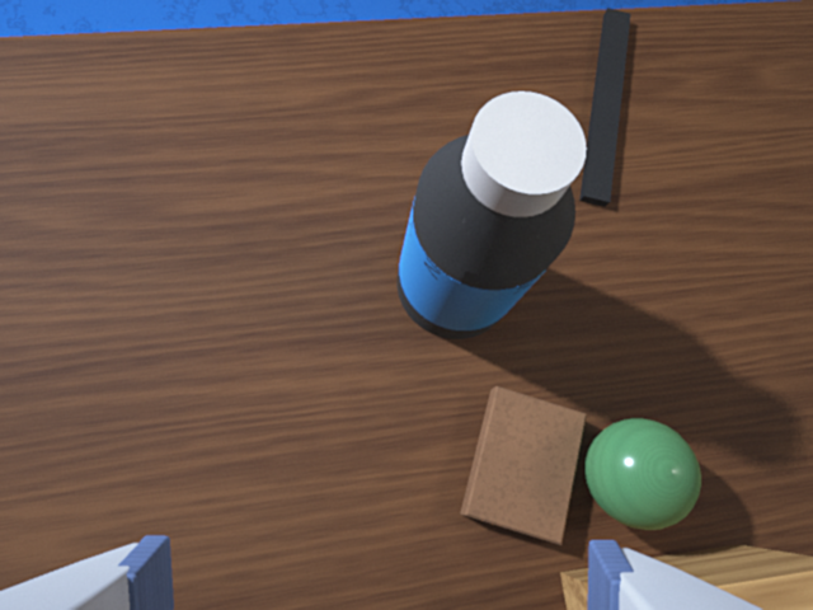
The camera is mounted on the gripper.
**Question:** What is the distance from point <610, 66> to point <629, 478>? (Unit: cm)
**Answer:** 20.2 cm.

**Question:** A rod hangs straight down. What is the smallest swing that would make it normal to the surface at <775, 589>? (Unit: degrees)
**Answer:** 0°.

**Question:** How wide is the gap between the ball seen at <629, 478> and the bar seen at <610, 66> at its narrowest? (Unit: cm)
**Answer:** 10.1 cm.

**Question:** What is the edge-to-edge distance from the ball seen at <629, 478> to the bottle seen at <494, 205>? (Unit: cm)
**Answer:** 5.8 cm.

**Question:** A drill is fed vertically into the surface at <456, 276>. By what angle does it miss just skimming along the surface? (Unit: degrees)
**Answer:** 0°.

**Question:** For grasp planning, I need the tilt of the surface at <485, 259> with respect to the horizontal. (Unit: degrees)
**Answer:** 61°.

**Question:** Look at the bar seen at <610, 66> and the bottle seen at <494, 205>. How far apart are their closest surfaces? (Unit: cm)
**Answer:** 4.9 cm.

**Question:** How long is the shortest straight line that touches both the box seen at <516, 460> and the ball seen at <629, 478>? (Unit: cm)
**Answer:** 0.3 cm.

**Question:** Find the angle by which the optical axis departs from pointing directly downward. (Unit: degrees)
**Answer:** 18°.

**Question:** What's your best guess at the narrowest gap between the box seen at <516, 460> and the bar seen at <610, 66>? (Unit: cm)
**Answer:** 9.9 cm.

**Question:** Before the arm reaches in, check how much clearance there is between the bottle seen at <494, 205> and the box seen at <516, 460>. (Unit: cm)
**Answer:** 2.3 cm.

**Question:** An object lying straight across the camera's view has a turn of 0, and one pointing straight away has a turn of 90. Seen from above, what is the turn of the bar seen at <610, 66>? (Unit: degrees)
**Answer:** 78°.

